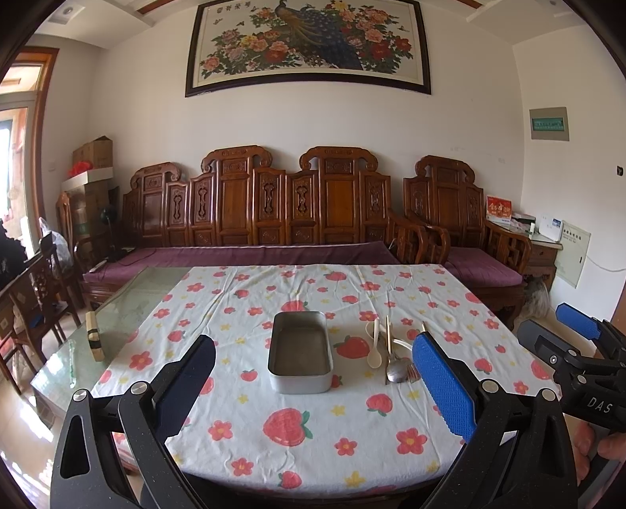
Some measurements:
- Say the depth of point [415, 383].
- 0.41 m
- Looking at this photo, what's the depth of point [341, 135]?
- 1.51 m
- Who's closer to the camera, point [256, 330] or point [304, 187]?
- point [256, 330]
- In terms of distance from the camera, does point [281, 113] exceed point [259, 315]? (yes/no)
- yes
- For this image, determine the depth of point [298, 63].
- 1.31 m
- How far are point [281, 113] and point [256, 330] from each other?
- 1.45 m
